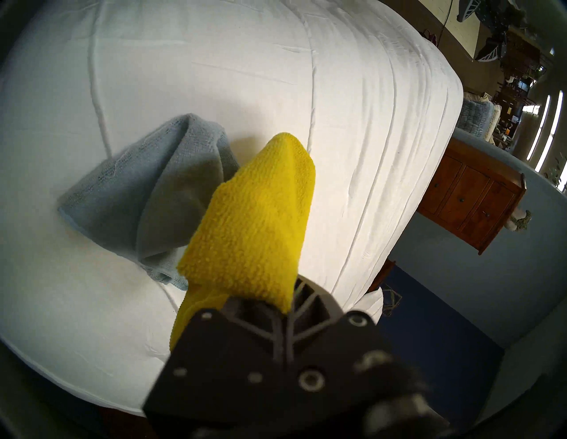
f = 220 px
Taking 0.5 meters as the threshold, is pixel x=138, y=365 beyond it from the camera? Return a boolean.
False

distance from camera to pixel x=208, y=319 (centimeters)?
Looks like 7.1 centimeters.

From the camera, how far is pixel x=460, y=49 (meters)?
Somewhere near 2.354 meters.

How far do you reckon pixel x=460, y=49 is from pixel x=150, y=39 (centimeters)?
Close to 419.9 centimeters.

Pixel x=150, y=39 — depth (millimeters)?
It's about 132 millimeters away.

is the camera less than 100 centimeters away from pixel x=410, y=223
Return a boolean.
False

